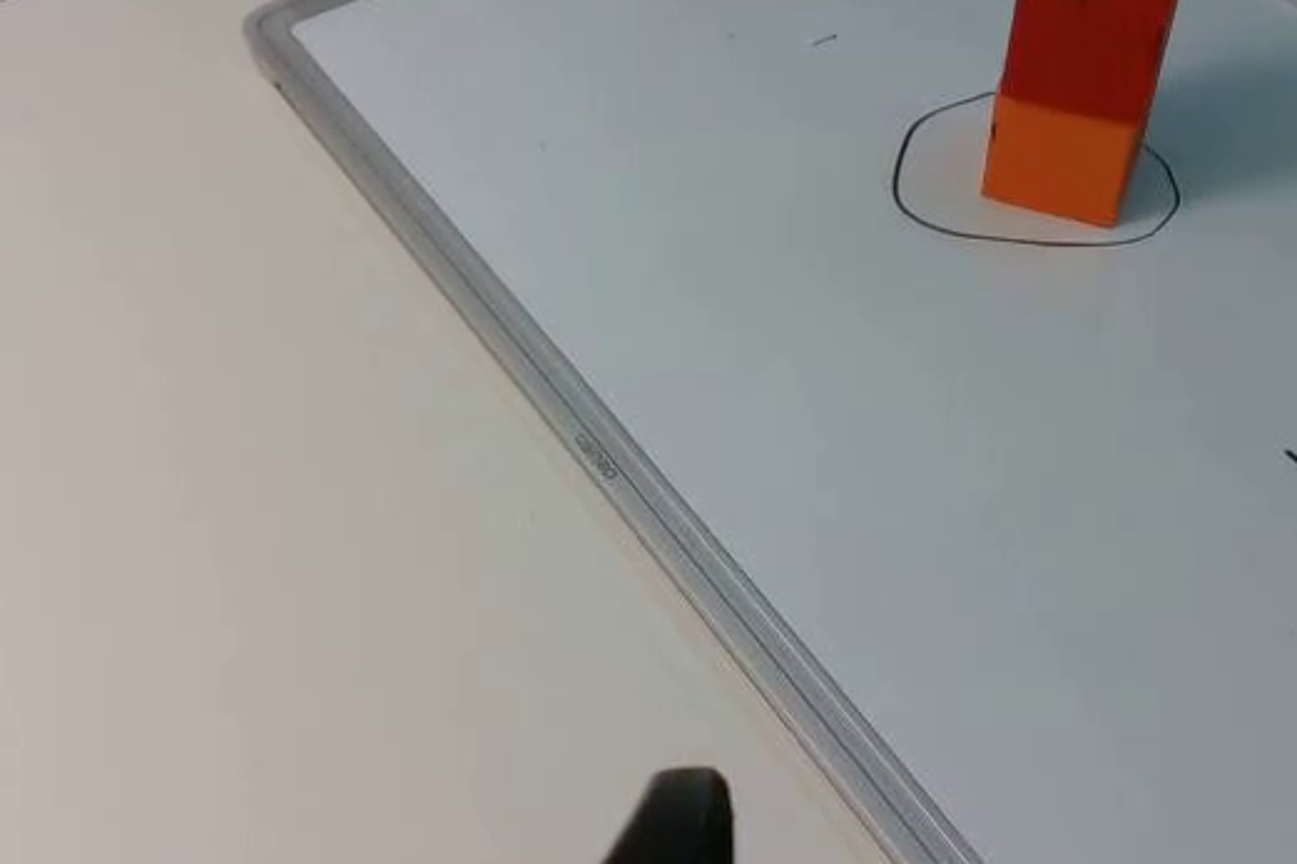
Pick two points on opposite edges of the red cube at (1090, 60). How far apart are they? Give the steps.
Physical size ≈ 5.1 cm
Edge pixels: (1008, 40), (1155, 77)
Size in pixels = √((1155 − 1008)² + (77 − 40)²) = 152 px
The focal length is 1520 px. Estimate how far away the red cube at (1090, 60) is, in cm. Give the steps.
Distance from the camera = focal length × physical size ÷ size in pixels = 1520 × 5.1 ÷ 152 = 51.0 cm
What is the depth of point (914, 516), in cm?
48.1
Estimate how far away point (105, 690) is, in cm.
44.2
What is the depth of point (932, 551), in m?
0.472
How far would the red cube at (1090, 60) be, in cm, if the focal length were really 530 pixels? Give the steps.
Distance from the camera = focal length × physical size ÷ size in pixels = 530 × 5.1 ÷ 152 = 17.8 cm
